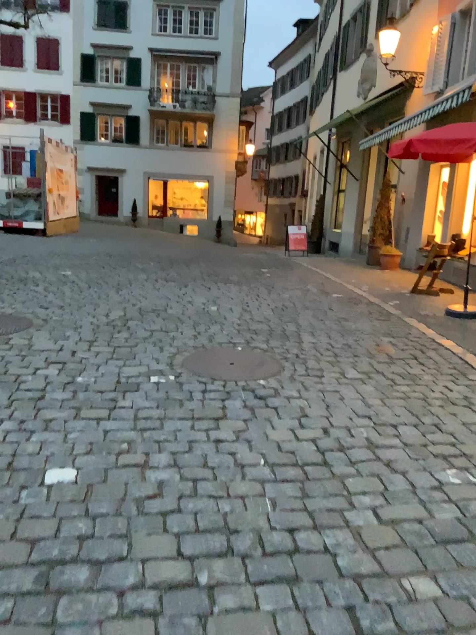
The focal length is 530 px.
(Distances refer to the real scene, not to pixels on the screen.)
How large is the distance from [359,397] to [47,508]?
215cm

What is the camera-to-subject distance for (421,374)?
13.5 ft

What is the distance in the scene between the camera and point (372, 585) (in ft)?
6.08

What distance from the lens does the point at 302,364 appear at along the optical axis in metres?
4.14

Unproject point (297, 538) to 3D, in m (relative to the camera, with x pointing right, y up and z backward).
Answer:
(0.24, -0.90, -2.09)

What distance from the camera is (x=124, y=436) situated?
2809mm

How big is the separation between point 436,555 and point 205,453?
1.17 meters

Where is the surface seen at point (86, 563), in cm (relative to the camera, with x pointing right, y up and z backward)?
(-53, -89, -186)

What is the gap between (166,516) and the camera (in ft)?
7.13

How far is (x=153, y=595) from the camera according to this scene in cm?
174

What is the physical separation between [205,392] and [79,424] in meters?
0.89

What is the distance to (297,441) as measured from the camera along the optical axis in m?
2.90

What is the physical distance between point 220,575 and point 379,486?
968 millimetres

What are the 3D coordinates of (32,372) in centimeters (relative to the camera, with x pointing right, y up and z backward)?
(-139, -42, -356)

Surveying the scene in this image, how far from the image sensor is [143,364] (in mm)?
3891

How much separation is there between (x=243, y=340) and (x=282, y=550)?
2.73 metres

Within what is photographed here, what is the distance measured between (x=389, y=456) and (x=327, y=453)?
1.06ft

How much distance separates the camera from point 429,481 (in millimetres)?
2533
